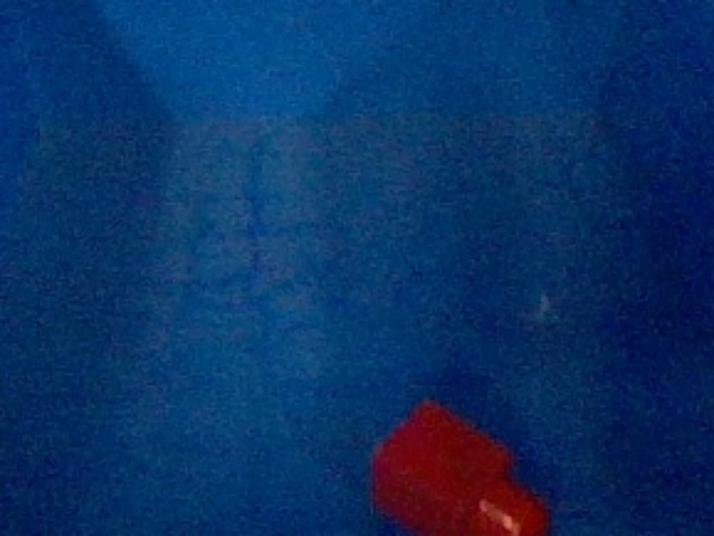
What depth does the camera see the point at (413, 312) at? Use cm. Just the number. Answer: 44.5
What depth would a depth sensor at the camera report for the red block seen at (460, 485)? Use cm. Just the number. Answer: 33.6
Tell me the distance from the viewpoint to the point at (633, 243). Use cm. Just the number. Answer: 48.2
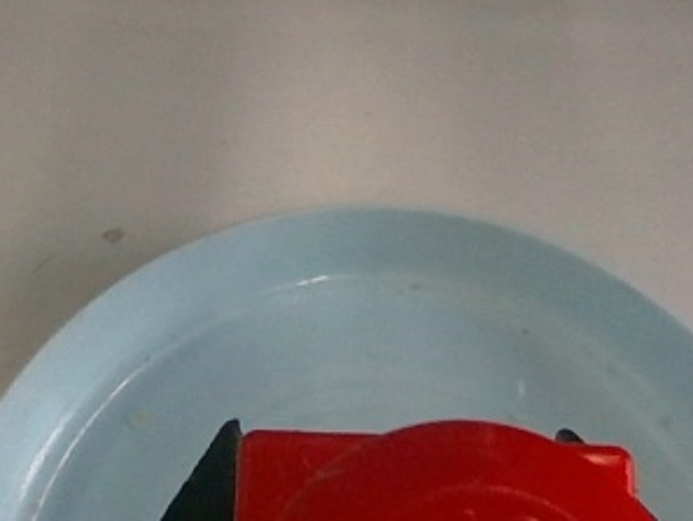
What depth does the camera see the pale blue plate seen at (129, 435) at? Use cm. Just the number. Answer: 21.5
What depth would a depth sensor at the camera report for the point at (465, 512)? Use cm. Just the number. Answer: 6.9
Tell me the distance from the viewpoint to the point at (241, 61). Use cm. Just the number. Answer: 30.7
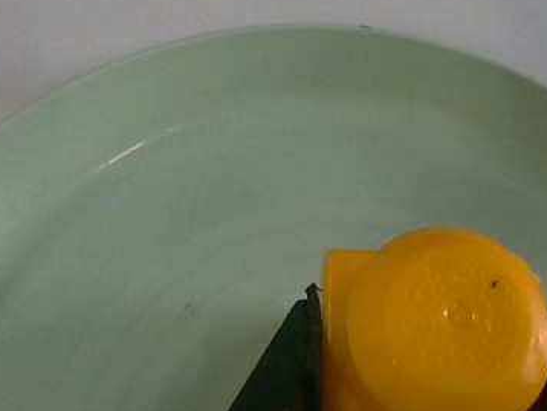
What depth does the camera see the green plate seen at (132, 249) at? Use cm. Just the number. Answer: 13.4
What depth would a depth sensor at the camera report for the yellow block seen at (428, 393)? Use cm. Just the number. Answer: 6.8
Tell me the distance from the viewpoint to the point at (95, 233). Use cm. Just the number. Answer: 13.5
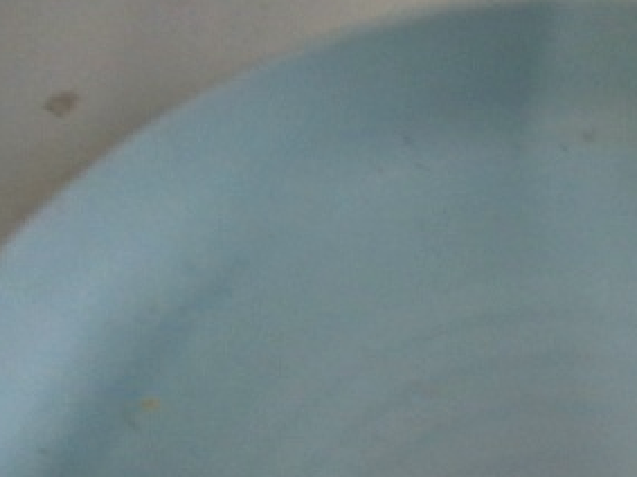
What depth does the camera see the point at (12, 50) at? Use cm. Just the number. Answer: 17.8
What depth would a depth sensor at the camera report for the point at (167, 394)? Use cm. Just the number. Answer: 13.1
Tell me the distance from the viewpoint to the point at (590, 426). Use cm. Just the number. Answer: 11.4
